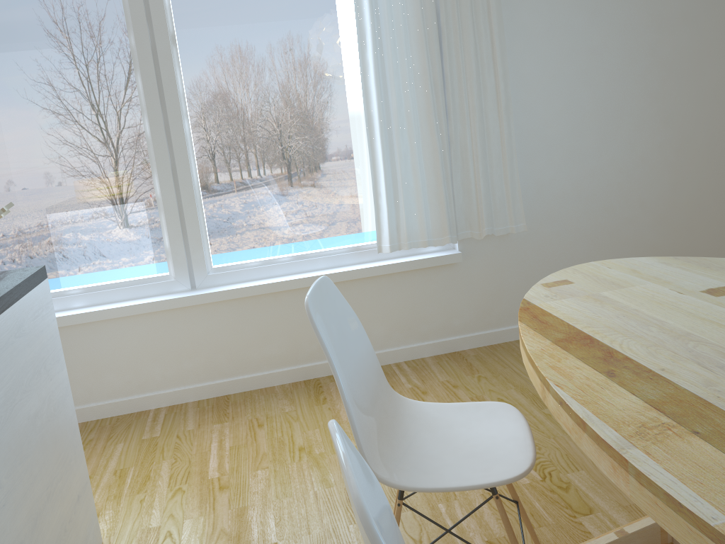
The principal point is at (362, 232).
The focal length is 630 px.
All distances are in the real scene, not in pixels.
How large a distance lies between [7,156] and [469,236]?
7.30 feet

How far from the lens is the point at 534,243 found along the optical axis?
337 centimetres

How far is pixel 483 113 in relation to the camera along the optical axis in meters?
3.13

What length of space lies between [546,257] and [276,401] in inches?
63.6

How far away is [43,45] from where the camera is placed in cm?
283

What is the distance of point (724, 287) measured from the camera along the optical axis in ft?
5.53

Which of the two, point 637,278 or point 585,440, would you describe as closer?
point 585,440

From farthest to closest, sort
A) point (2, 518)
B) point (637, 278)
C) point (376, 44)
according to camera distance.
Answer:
point (376, 44), point (637, 278), point (2, 518)

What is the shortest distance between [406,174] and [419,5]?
2.61 ft

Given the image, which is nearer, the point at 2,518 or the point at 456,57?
the point at 2,518

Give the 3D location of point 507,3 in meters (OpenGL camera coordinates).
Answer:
(0.73, 1.15, -3.14)

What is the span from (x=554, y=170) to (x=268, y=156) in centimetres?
151

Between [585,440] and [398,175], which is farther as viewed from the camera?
[398,175]

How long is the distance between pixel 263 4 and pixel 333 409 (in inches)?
76.0

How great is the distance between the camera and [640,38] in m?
3.32

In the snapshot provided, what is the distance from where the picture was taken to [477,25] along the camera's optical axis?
3.07 meters

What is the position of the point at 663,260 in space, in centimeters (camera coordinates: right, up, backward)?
(96, -9, -201)

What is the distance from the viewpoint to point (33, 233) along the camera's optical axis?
9.64 feet

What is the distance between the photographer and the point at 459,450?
1.55m

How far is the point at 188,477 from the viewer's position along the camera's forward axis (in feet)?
7.95

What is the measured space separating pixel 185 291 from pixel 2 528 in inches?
69.1

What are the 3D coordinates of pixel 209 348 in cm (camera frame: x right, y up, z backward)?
(-75, -57, -310)

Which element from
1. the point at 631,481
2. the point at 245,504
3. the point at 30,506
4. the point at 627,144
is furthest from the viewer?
the point at 627,144
